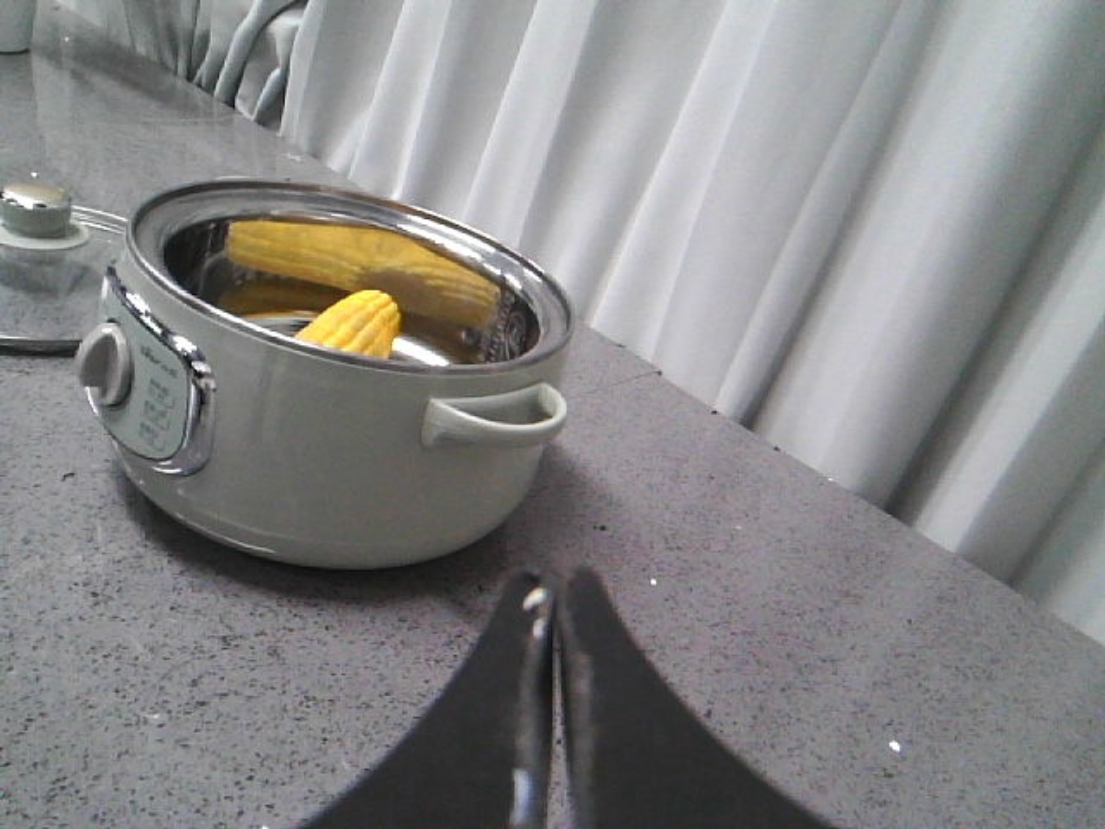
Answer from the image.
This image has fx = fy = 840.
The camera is 30.4 centimetres above the countertop.
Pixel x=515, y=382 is 12.4 centimetres above the countertop.
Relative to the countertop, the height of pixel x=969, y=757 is 0.0 centimetres.
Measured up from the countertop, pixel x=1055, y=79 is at 33.1 centimetres.
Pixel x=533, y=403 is 11.3 centimetres above the countertop.
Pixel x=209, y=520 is 3.0 centimetres above the countertop.
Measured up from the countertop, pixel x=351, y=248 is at 10.6 centimetres.
